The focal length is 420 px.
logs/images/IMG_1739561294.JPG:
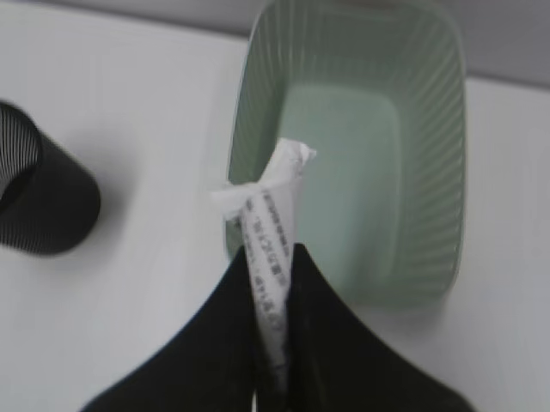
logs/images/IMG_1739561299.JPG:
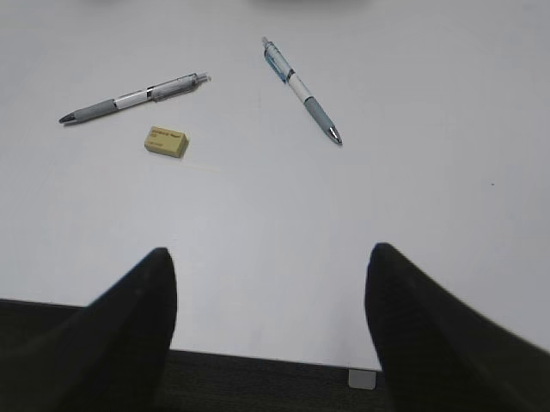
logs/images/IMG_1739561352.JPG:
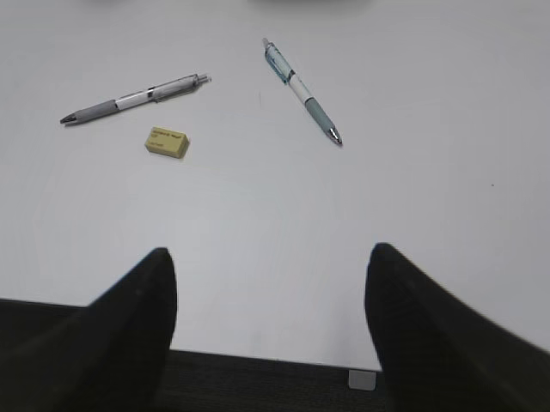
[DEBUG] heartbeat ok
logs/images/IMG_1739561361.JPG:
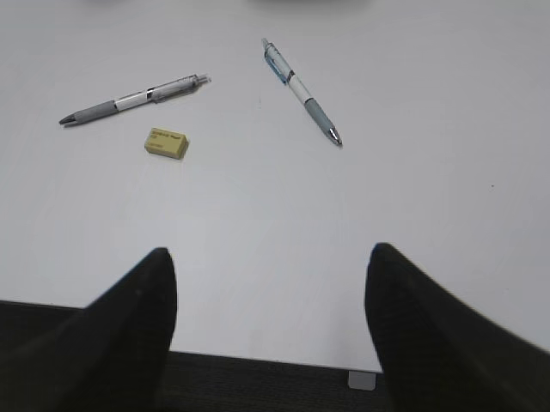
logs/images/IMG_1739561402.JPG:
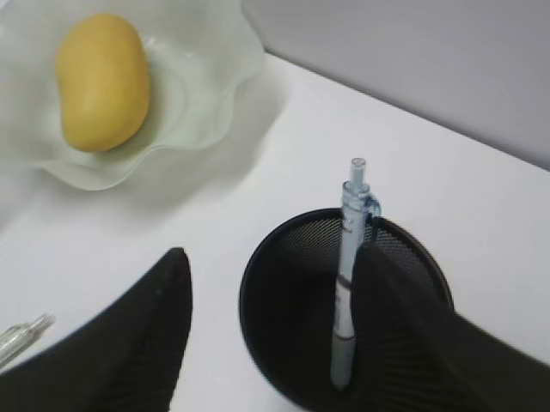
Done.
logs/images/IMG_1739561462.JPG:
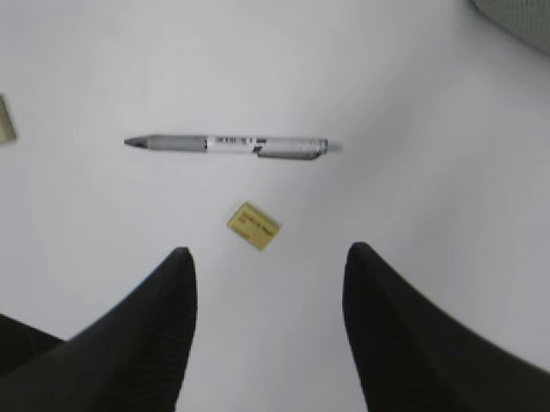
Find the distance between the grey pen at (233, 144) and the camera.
28 cm.

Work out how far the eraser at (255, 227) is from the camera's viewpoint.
30 cm.

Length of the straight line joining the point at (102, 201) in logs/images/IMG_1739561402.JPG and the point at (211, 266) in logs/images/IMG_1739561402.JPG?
9 cm.

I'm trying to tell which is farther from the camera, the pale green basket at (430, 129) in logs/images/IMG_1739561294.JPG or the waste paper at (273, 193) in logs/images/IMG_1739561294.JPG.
The pale green basket.

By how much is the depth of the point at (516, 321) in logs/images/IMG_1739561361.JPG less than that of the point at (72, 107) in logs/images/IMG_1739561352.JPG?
10 cm.

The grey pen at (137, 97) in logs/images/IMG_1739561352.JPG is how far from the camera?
41 cm.

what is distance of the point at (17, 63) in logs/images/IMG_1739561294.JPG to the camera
37 cm.

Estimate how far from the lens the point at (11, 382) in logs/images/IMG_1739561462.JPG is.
6 cm.

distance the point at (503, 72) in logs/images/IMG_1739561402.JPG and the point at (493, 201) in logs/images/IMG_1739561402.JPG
8 cm.

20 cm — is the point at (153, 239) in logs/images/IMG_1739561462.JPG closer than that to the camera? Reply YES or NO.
NO.

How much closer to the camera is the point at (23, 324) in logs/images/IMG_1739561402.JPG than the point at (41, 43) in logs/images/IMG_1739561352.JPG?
19 cm.

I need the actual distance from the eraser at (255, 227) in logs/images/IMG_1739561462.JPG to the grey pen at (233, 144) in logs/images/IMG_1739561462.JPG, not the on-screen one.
6 cm.

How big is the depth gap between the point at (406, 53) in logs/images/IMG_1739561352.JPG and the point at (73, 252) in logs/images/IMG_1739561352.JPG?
8 cm.

